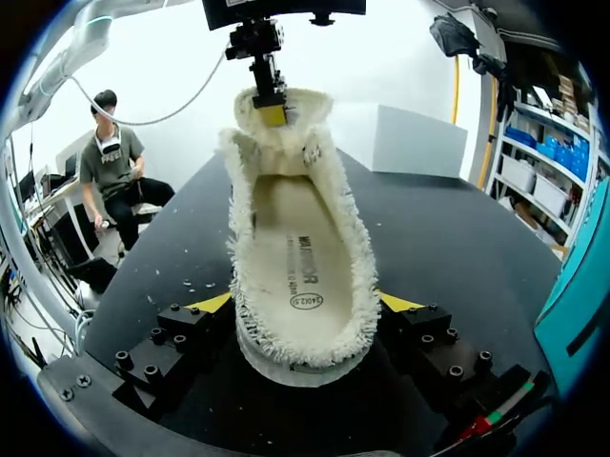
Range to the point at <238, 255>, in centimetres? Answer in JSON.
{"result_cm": 9.3}
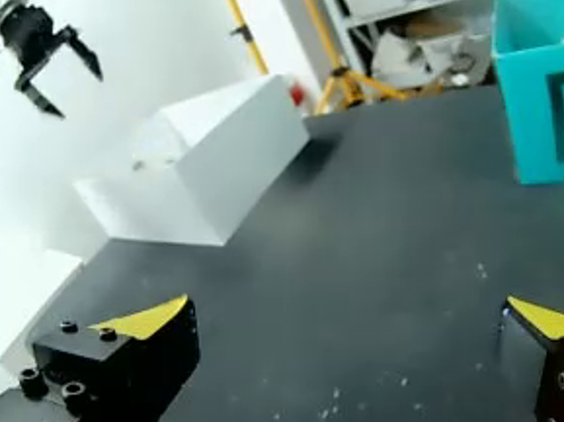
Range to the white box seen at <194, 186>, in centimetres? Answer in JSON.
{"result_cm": 56.7}
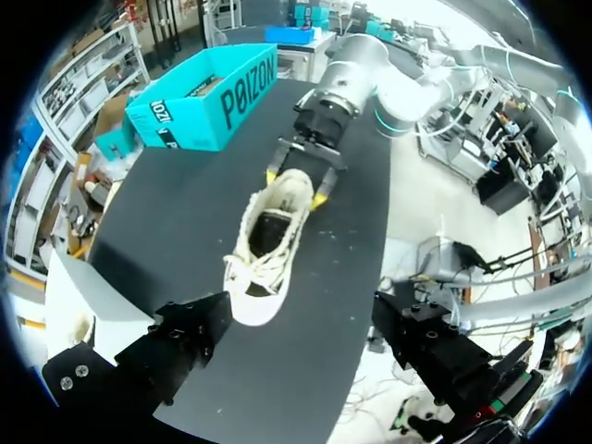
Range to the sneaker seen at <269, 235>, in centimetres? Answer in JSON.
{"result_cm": 27.1}
